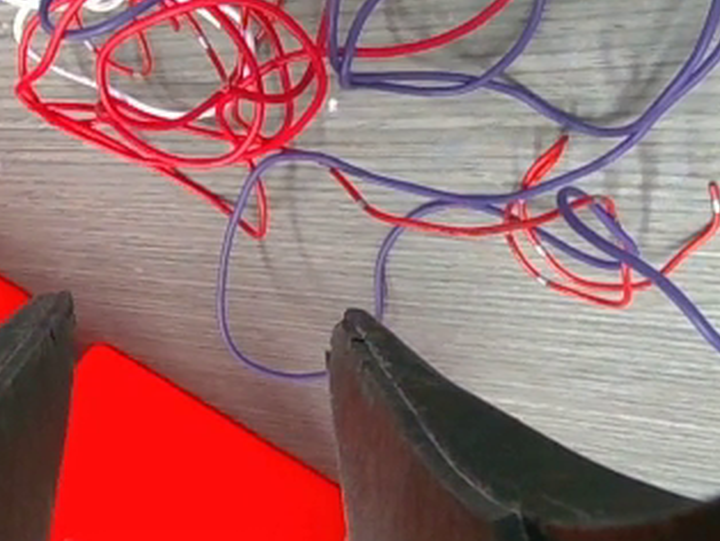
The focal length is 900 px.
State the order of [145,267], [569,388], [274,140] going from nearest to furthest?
[274,140] → [569,388] → [145,267]

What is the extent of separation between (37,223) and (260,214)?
0.268 ft

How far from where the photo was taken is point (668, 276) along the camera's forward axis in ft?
0.701

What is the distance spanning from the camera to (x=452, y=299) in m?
0.237

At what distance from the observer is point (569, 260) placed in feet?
0.718

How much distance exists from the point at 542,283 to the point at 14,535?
0.139 meters

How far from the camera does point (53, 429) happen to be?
0.128 metres

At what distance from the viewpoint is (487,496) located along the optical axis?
7.5 cm

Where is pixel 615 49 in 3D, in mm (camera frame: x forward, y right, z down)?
(185, 50, -44)

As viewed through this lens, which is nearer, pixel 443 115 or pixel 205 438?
pixel 443 115

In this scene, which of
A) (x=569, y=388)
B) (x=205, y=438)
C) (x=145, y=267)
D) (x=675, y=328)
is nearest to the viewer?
(x=675, y=328)

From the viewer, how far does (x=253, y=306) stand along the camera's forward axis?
0.859 ft

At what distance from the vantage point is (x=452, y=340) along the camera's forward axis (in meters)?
0.246

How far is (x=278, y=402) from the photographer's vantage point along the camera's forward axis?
28.4cm

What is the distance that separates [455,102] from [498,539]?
0.149 m

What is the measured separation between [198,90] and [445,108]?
6.2 centimetres

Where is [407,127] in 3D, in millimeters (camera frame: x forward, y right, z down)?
(210, 10, -33)

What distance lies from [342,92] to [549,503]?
0.150 metres

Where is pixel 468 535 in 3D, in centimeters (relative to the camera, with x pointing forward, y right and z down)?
(7.2, 0.8, 2.0)

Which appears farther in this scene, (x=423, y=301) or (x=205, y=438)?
(x=205, y=438)

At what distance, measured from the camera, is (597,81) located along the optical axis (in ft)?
0.623

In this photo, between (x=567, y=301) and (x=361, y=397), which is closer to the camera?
(x=361, y=397)

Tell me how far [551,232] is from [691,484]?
8.4 centimetres
